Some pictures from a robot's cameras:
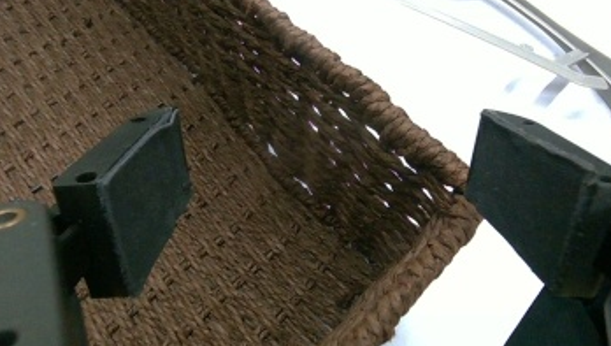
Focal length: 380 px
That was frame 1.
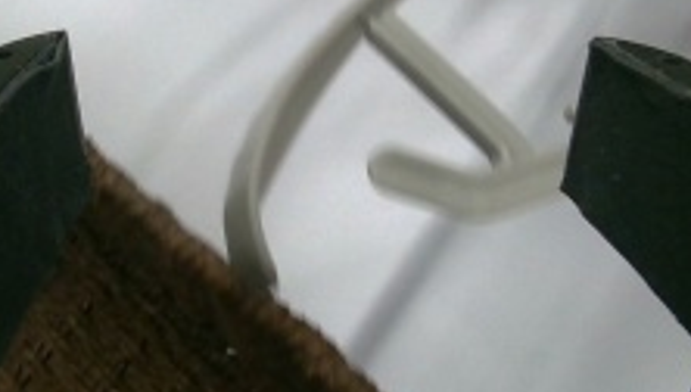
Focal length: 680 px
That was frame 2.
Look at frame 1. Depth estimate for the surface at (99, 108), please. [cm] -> 25.8 cm.
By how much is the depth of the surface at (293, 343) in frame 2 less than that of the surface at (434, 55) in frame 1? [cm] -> 15.5 cm.
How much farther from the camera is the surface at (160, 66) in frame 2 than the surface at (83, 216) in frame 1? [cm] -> 23.7 cm.
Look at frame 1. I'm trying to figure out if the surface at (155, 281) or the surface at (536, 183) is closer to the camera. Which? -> The surface at (536, 183).
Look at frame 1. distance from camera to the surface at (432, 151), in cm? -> 11.7 cm.
